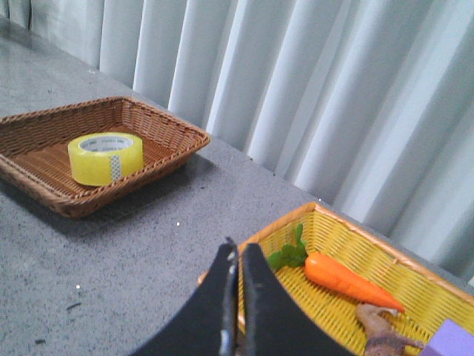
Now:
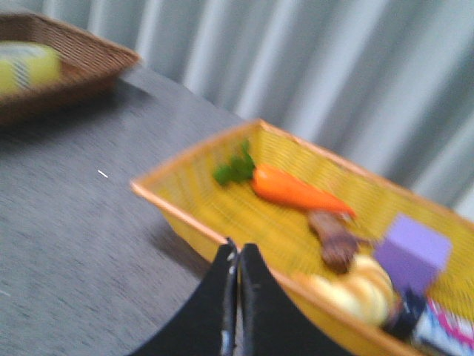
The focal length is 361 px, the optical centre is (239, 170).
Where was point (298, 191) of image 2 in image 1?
[346, 280]
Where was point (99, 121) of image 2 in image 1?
[173, 196]
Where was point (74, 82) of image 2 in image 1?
[156, 169]
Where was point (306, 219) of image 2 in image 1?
[354, 309]
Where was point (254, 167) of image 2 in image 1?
[305, 254]
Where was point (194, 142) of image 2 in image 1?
[252, 217]
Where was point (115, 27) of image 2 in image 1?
[190, 98]
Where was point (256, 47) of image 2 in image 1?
[314, 125]
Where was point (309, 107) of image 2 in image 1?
[363, 183]
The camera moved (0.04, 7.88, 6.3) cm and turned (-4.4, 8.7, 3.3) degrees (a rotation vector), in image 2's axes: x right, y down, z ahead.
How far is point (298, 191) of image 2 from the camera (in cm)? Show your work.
Same point in image 1: (346, 280)
Lens distortion: small
Corrected for the turn = (346, 280) rotated by (4.4, -8.7, -3.3) degrees = (292, 243)
Disparity in y = 243 − 191 = 52 px
Pixels from centre = 243 − 170 = 73 px
Depth = (focal length × move down − pixels from centre × move ahead) / disparity = (361 × 7.88 − 73 × 6.3) / 52 = (2844.68 − 459.9) / 52 = 2384.78 / 52 = 45.9 cm
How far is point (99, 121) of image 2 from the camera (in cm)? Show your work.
Same point in image 1: (173, 196)
Lens distortion: small
Corrected for the turn = (173, 196) rotated by (4.4, -8.7, -3.3) degrees = (115, 174)
Disparity in y = 174 − 121 = 53 px
Pixels from centre = 174 − 170 = 4 px
Depth = (focal length × move down − pixels from centre × move ahead) / disparity = (361 × 7.88 − 4 × 6.3) / 53 = (2844.68 − 25.2) / 53 = 2819.48 / 53 = 53.2 cm
